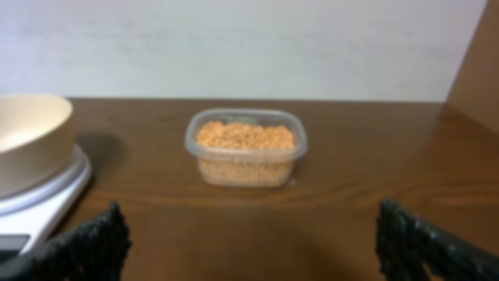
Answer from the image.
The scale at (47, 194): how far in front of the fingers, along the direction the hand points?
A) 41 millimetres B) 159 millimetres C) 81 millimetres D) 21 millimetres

B

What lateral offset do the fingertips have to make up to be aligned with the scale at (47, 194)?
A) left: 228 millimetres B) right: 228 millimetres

A

